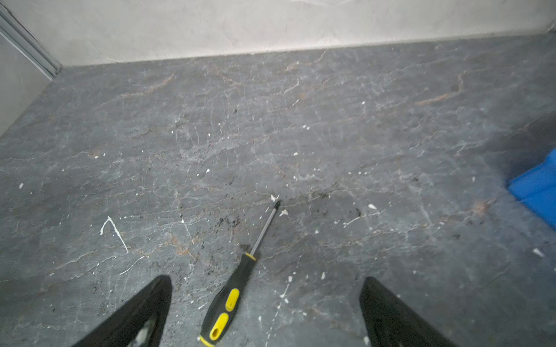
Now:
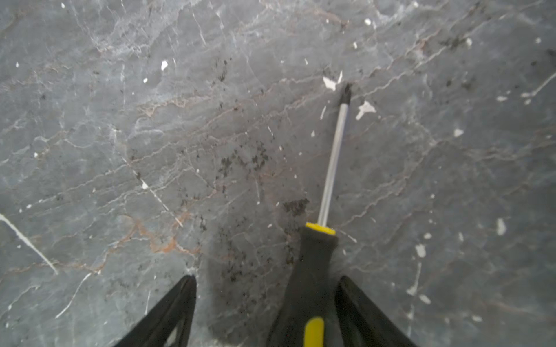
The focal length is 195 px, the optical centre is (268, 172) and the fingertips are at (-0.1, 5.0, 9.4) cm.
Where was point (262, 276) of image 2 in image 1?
[221, 275]
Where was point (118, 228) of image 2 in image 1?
[164, 237]
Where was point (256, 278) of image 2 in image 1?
[219, 275]
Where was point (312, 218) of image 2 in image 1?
[248, 252]
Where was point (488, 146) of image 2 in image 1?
[326, 240]
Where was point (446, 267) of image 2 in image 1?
[298, 288]
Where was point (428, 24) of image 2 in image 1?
[316, 185]
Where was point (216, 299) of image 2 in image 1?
[198, 281]
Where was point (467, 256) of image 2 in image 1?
[307, 285]
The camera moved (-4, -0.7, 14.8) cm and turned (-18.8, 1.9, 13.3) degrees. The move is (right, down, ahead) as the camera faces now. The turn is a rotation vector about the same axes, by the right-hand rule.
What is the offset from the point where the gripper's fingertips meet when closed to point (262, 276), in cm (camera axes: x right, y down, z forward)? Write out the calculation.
Same point in image 1: (221, 275)
Lens distortion: small
Without the rotation = (221, 275) rotated by (18.8, -1.9, -13.3) degrees = (235, 211)
Shift in y = 211 - 276 = -65 px
Pixels from centre = 211 - 172 = 39 px
Depth = (focal length * move down - pixels from centre * move ahead) / shift = (195 * (-0.7) - 39 * 14.8) / (-65) = (-136.5 - 577.2) / (-65) = -713.7 / (-65) = 11.0 cm
Right of the camera: about -0.4 cm
Down from the camera: about 5.5 cm
Offset = (right, down, depth) - fingertips = (-0.4, 5.5, 11.0) - (-0.1, 5.0, 9.4) = (-0.3, 0.5, 1.6) cm
Would closing now pinch that exact spot? maybe
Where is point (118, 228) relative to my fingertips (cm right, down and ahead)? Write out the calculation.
Same point in image 1: (164, 237)
Lens distortion: small
Without the rotation = (164, 237) rotated by (18.8, -1.9, -13.3) degrees = (173, 193)
Shift in x = 173 - 118 = 55 px
Pixels from centre = 173 - 268 = -95 px
Depth = (focal length * move right - pixels from centre * move ahead) / shift = (195 * (-4) - (-95) * 14.8) / 55 = (-780 - (-1406)) / 55 = 626 / 55 = 11.4 cm
Right of the camera: about -8.8 cm
Down from the camera: about 3.1 cm
Offset = (right, down, depth) - fingertips = (-8.8, 3.1, 11.4) - (-0.1, 5.0, 9.4) = (-8.7, -1.9, 2.0) cm
Would closing now pinch that exact spot? no
